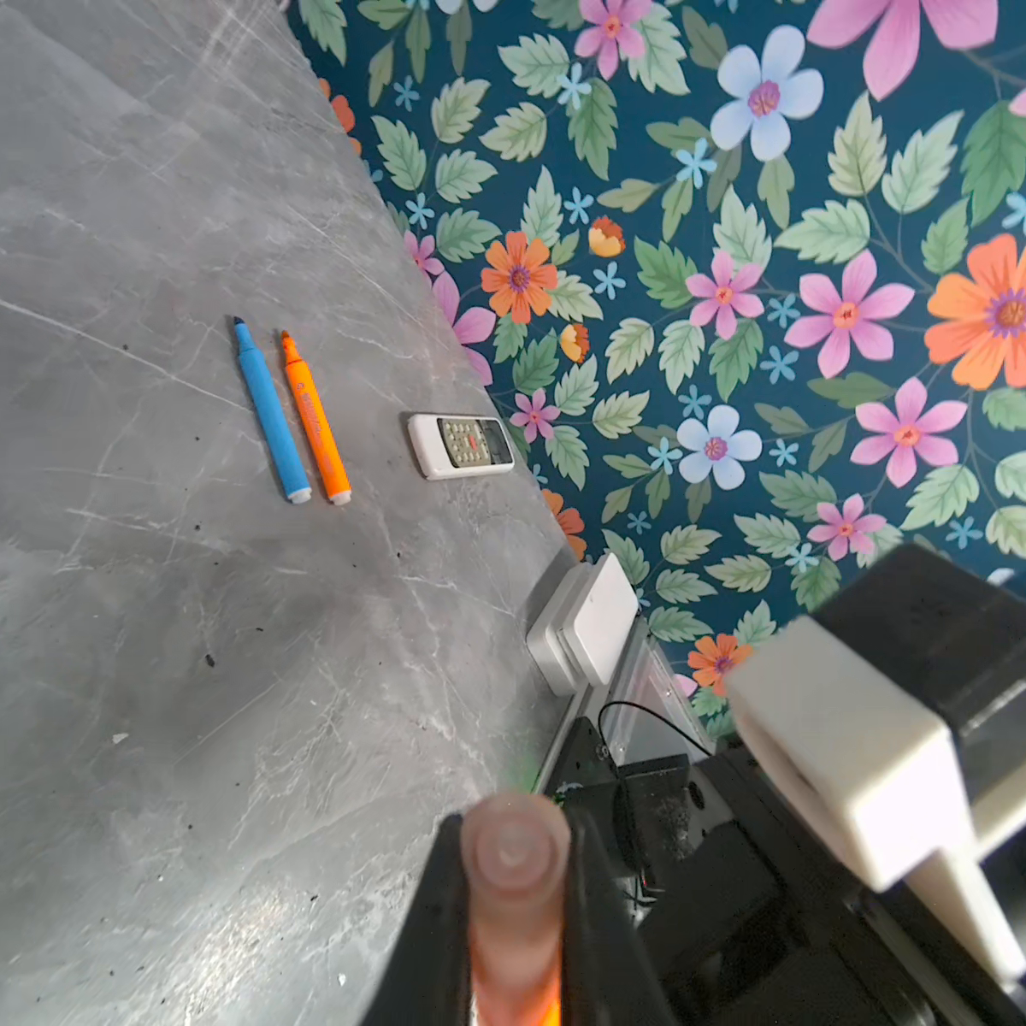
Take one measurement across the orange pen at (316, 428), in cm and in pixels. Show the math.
Physical size ≈ 12.2 cm
Endpoints: (285, 332), (342, 504)
Size in pixels = √((342 − 285)² + (504 − 332)²) = 181 px
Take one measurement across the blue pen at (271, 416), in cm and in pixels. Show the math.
Physical size ≈ 12.3 cm
Endpoints: (237, 317), (302, 502)
Size in pixels = √((302 − 237)² + (502 − 317)²) = 196 px
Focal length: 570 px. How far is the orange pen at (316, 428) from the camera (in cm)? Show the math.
Depth = focal length × physical size ÷ size in pixels = 570 × 12.2 ÷ 181 = 38.4 cm
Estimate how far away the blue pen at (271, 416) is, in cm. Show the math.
Depth = focal length × physical size ÷ size in pixels = 570 × 12.3 ÷ 196 = 35.8 cm
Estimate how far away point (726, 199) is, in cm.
53.1
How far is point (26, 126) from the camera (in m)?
0.32
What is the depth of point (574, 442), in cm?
68.5
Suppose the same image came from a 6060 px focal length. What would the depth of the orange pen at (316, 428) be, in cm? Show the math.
Depth = focal length × physical size ÷ size in pixels = 6060 × 12.2 ÷ 181 = 408.5 cm
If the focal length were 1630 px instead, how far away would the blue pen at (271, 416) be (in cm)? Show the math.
Depth = focal length × physical size ÷ size in pixels = 1630 × 12.3 ÷ 196 = 102.3 cm
